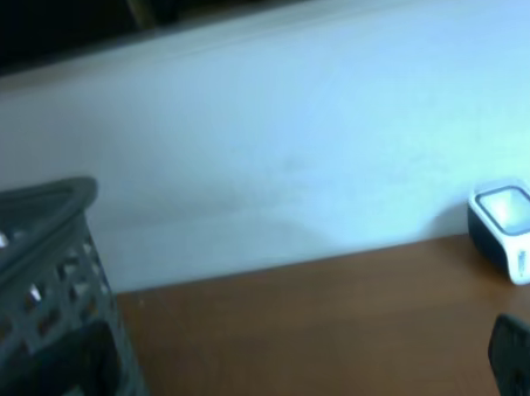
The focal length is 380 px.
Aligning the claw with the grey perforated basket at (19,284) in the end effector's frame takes 19.0 cm left and 8.7 cm down.
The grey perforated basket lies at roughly 25.0 cm from the camera.
